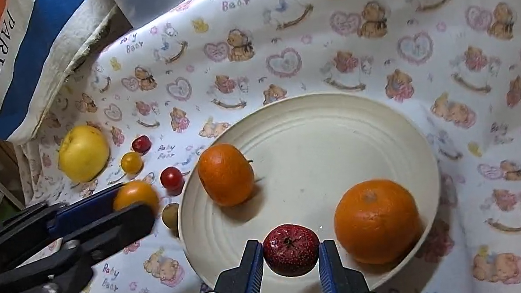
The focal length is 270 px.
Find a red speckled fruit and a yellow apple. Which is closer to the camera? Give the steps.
Red speckled fruit: pixel (291, 249), depth ≈ 12.2 cm
Yellow apple: pixel (84, 153), depth ≈ 29.6 cm
Compare the depths: 12.2 < 29.6
Closer: red speckled fruit
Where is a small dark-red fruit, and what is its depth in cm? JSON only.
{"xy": [142, 144], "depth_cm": 31.6}
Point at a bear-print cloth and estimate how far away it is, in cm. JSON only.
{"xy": [510, 155], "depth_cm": 20.5}
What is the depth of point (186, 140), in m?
0.311
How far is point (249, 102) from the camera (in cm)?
29.2
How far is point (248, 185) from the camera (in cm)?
19.9
